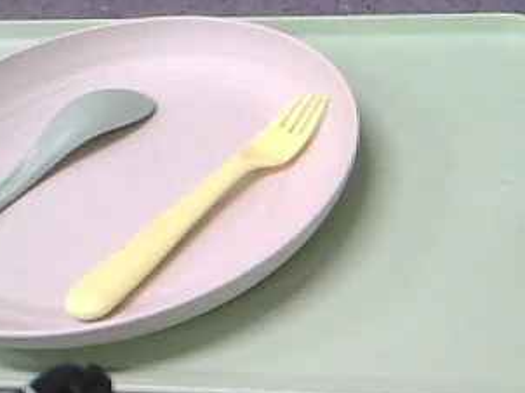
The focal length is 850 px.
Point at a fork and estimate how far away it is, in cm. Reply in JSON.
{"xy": [112, 282], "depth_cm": 35.2}
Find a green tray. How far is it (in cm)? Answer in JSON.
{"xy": [440, 296], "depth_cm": 34.3}
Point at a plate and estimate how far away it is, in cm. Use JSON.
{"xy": [219, 79], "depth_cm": 46.4}
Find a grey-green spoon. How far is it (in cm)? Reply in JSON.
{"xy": [105, 110], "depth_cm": 43.6}
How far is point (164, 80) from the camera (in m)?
0.47
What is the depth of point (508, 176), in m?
0.40
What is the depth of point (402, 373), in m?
0.32
